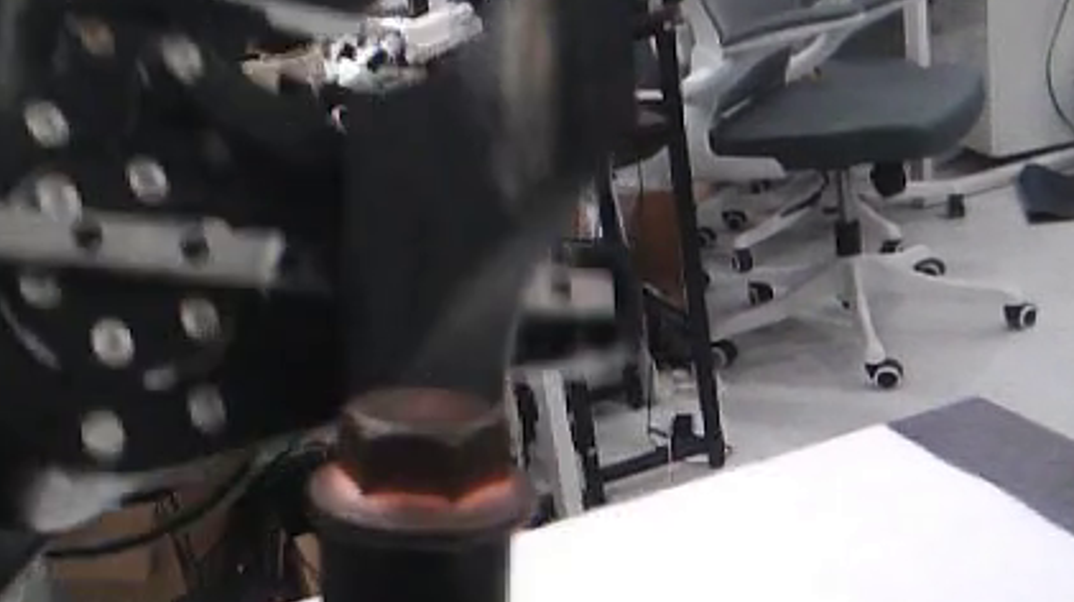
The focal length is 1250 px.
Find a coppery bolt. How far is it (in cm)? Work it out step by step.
Pixel: (417, 440)
Edges: (341, 434), (509, 449)
Span in the image = √((509 − 341)² + (449 − 434)²) = 169 px
Real span ≈ 1.5 cm
Depth = focal length × real span ÷ span in the image = 1250 × 1.5 ÷ 169 = 11.1 cm
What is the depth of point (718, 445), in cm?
239.4
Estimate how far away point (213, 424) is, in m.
0.191
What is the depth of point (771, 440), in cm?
242.2
